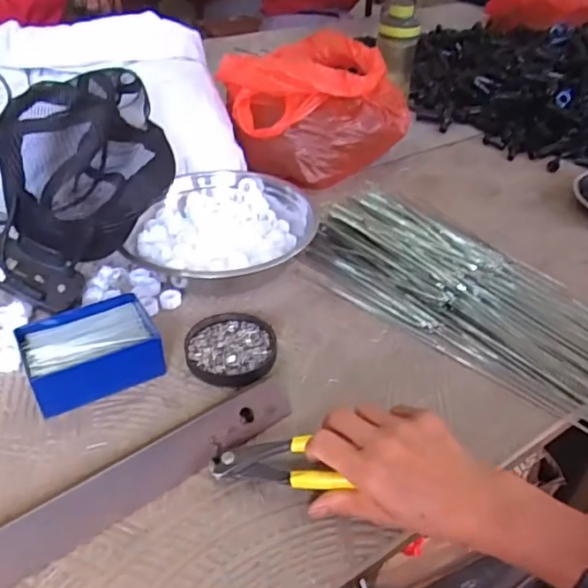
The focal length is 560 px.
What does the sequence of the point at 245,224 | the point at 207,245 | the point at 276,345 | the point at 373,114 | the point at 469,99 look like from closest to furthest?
the point at 276,345
the point at 207,245
the point at 245,224
the point at 373,114
the point at 469,99

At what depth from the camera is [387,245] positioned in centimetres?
64.8

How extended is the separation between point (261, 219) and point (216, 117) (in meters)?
0.173

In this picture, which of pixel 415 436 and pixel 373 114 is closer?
pixel 415 436

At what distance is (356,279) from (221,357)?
0.632 feet

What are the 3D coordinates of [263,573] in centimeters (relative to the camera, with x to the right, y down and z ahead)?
(-2.0, 18.5, 37.0)

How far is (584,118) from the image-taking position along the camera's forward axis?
970 millimetres

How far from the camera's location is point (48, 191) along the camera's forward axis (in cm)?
50.6

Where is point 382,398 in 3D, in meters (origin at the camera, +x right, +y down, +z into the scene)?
(0.079, 0.093, 0.498)

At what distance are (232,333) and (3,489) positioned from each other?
0.232 metres

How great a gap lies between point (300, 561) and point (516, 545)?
0.138 m

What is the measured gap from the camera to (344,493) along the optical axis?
15.57 inches

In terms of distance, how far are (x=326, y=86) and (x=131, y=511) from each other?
0.592 meters

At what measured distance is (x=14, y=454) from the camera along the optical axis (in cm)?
44.1

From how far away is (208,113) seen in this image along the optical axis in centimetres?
74.9

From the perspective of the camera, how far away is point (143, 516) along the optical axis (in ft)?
1.314

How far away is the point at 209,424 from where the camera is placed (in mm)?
445

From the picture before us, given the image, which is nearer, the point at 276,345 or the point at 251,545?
the point at 251,545

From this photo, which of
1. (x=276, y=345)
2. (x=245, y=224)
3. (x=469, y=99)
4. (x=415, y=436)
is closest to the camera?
(x=415, y=436)

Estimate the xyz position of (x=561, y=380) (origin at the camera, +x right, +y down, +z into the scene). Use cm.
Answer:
(24.2, 7.9, 50.6)

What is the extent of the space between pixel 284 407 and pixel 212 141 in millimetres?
403

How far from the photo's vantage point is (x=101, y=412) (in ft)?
1.563

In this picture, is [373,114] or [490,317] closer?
[490,317]
